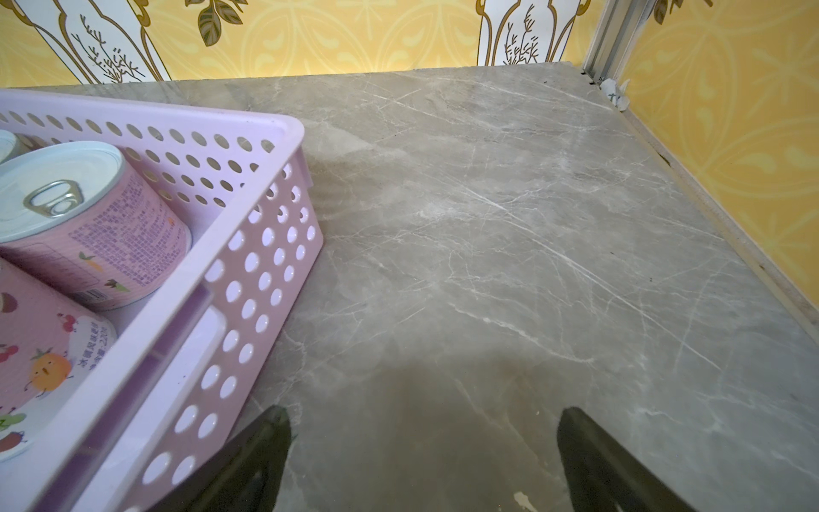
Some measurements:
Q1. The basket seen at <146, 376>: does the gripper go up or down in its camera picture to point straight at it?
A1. up

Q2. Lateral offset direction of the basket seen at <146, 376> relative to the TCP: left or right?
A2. left

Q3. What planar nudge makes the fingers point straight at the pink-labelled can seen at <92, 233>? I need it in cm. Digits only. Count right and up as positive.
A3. (-16.9, 3.2)

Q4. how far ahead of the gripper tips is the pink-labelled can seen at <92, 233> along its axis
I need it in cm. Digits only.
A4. 7.4

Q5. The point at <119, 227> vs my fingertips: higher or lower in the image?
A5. higher

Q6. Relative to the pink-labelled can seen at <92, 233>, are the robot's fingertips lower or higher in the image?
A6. lower

